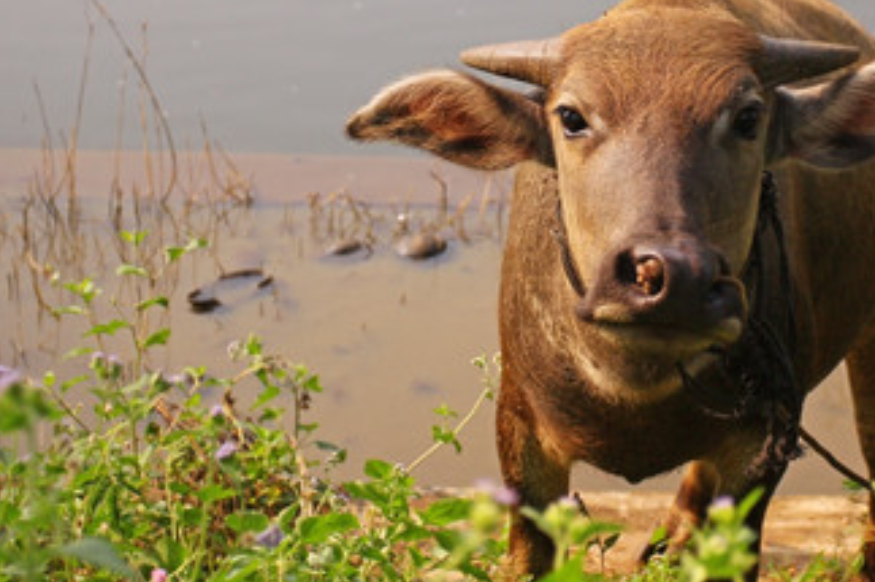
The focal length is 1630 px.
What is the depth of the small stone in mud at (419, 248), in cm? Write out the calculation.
Edges: (395, 252), (448, 241)
Real span: about 23.1 cm
Span in the image = sqrt((448 - 395)^2 + (252 - 241)^2) = 54 px
Depth = focal length * real span / span in the image = 1630 * 23.1 / 54 = 697.3 cm
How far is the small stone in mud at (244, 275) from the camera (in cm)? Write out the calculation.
Edges: (217, 276), (266, 273)
Real span: about 19.7 cm
Span in the image = sqrt((266 - 217)^2 + (276 - 273)^2) = 49 px
Depth = focal length * real span / span in the image = 1630 * 19.7 / 49 = 655.3 cm
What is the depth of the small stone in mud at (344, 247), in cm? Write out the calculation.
Edges: (325, 251), (368, 244)
Real span: about 18.6 cm
Span in the image = sqrt((368 - 325)^2 + (251 - 244)^2) = 44 px
Depth = focal length * real span / span in the image = 1630 * 18.6 / 44 = 689.0 cm
